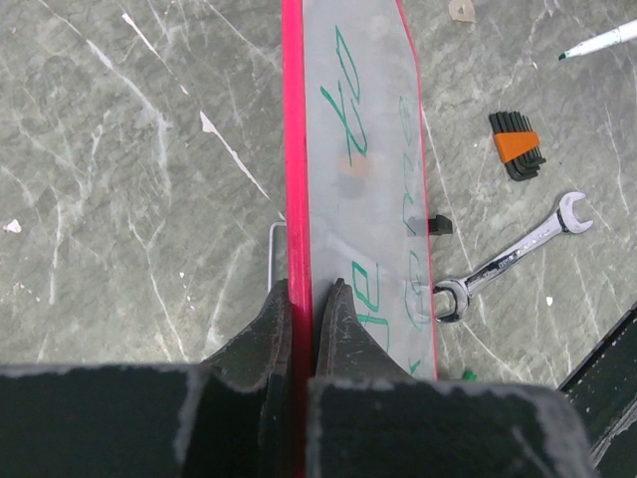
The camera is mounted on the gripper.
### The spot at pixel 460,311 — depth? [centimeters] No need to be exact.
41 centimeters

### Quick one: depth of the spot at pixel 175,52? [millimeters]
397 millimeters

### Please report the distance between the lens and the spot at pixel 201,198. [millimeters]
386 millimeters

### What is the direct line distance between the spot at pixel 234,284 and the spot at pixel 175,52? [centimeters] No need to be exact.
22 centimeters

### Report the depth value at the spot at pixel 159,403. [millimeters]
33 millimeters

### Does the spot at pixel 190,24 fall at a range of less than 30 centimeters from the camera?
no

